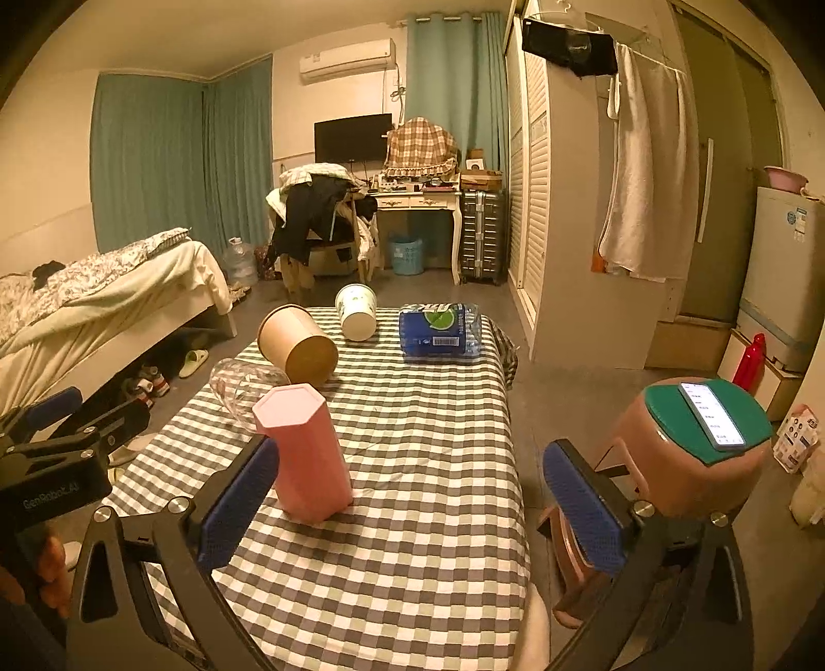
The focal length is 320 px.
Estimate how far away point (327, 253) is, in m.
2.462
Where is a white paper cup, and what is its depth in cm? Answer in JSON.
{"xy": [356, 301], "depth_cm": 49.4}
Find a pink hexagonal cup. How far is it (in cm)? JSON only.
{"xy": [313, 485], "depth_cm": 20.7}
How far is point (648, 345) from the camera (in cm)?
123.4
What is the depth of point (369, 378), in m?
0.406
